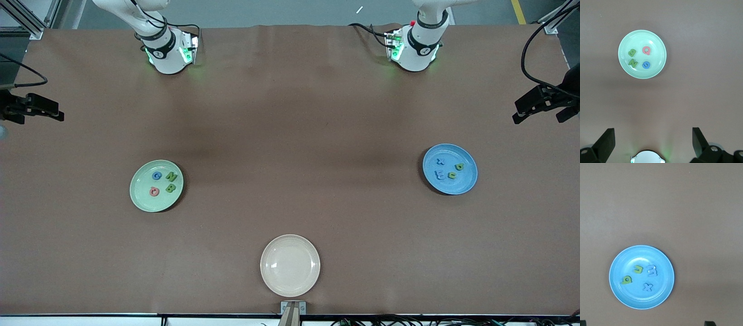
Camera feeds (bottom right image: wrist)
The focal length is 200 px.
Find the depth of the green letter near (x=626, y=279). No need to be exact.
62 centimetres
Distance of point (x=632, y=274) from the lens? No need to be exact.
62 centimetres
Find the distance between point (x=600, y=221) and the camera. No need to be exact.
62 centimetres
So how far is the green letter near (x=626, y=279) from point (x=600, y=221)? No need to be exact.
20 centimetres
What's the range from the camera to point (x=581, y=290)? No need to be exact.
63 centimetres
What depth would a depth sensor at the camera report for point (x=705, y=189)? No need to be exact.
62 centimetres
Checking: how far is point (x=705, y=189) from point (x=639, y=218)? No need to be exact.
22 centimetres
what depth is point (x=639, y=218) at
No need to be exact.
62 centimetres
